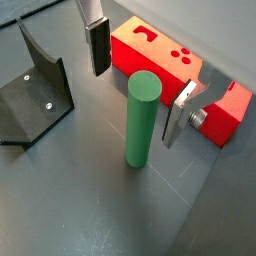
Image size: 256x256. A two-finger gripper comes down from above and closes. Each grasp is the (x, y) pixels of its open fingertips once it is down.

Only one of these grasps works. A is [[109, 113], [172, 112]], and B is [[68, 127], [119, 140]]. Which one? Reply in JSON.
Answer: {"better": "A", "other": "misses"}

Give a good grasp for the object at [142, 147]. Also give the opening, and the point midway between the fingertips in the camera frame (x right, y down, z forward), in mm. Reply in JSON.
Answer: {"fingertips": [[117, 108], [165, 117]], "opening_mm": 54, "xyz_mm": [18, -12, 171]}

